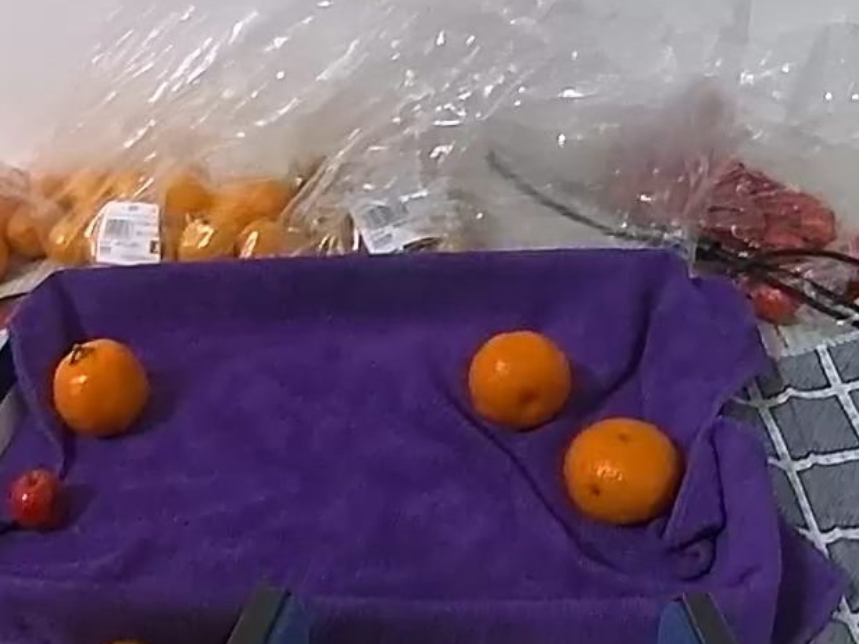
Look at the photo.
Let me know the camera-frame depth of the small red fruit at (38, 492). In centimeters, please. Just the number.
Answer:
31.0
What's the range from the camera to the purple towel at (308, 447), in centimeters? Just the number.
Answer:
34.4
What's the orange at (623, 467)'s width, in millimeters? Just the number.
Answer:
42
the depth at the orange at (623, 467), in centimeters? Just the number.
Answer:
29.9
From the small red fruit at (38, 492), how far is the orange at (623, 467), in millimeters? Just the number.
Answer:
229
